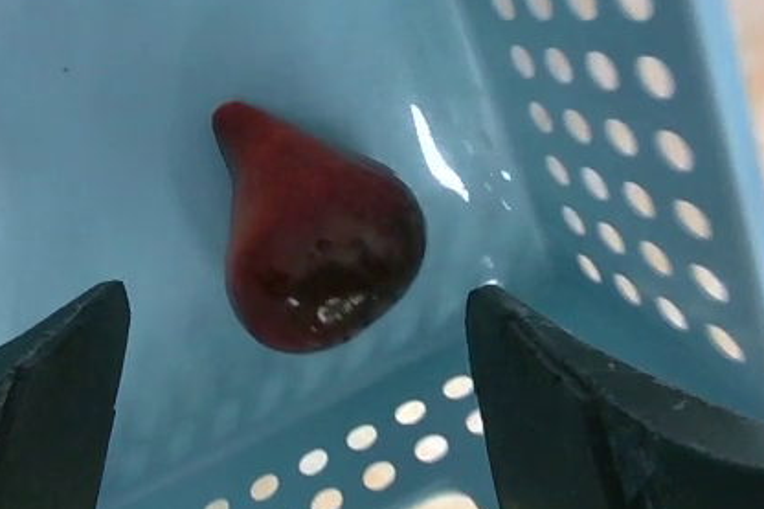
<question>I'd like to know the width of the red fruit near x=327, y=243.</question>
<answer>43 mm</answer>
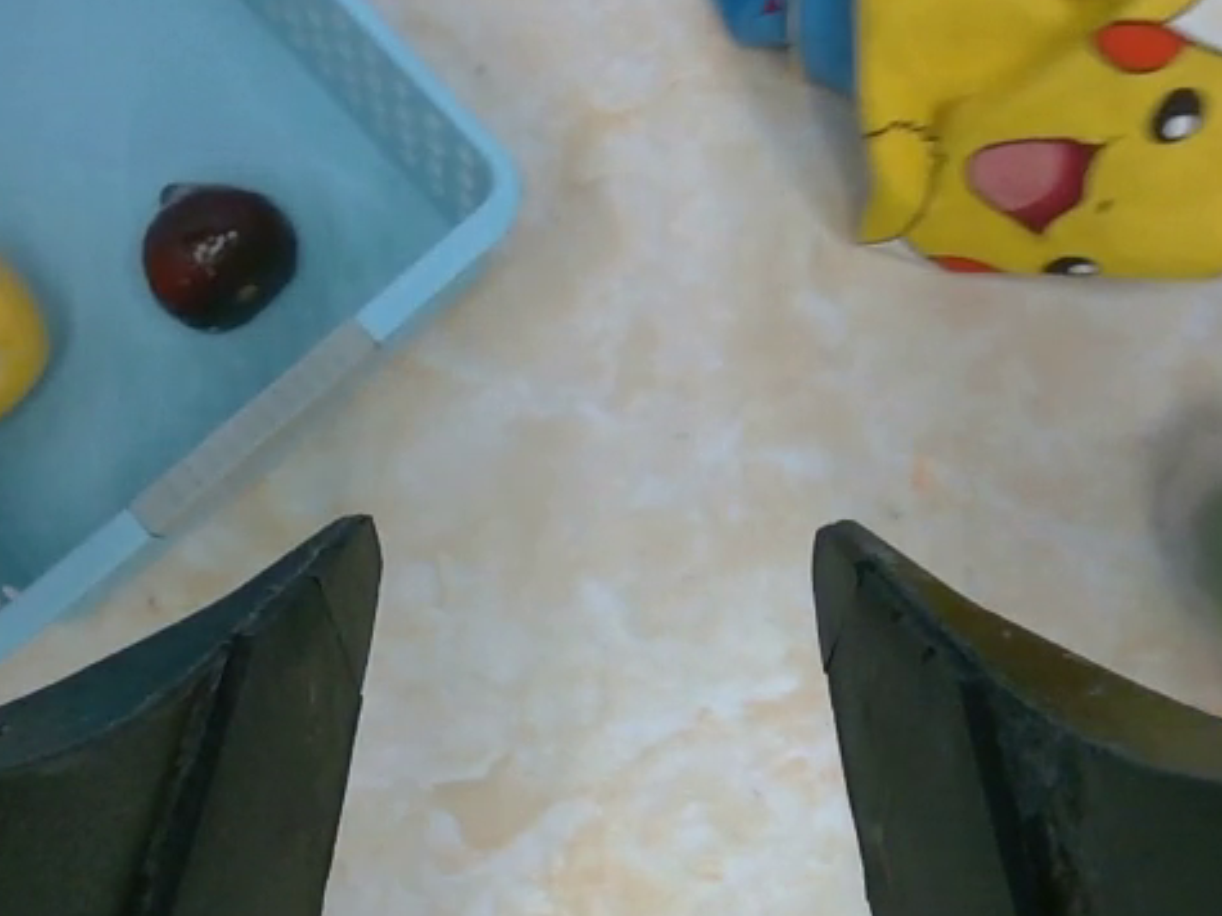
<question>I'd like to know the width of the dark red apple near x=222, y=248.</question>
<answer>49 mm</answer>
